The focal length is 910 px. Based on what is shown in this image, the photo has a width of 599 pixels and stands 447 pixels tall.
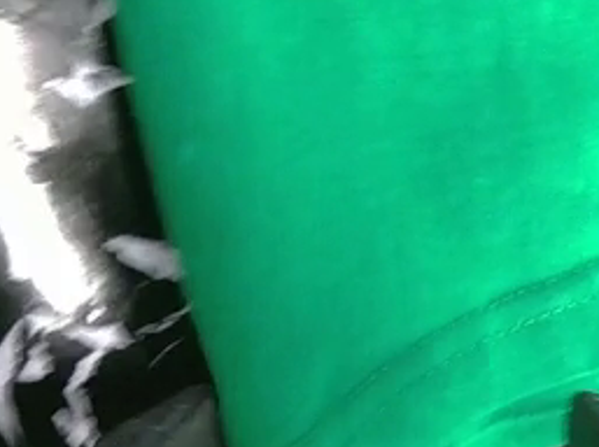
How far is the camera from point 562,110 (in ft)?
0.53

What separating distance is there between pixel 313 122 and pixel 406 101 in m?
0.02

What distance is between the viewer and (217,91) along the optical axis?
0.14 metres

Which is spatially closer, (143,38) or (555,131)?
(143,38)

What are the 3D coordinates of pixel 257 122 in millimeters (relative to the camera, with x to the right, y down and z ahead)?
(-6, -15, 137)

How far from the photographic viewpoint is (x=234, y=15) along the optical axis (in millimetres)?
134

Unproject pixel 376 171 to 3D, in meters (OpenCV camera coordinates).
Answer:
(0.013, -0.008, 0.147)

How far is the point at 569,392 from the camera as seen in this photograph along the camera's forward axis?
168 mm

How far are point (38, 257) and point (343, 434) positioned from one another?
2.15 inches

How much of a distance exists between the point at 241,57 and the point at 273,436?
0.188ft

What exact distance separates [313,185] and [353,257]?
14 millimetres

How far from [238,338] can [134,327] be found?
0.02m

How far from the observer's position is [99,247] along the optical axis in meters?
0.14

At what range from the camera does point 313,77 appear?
0.14m

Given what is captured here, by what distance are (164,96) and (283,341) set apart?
1.59 inches

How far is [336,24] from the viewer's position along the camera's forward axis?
0.14 metres

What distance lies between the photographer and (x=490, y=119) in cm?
15.6

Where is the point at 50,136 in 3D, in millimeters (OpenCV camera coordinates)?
(-35, -12, 137)

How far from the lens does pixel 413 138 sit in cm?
15.0
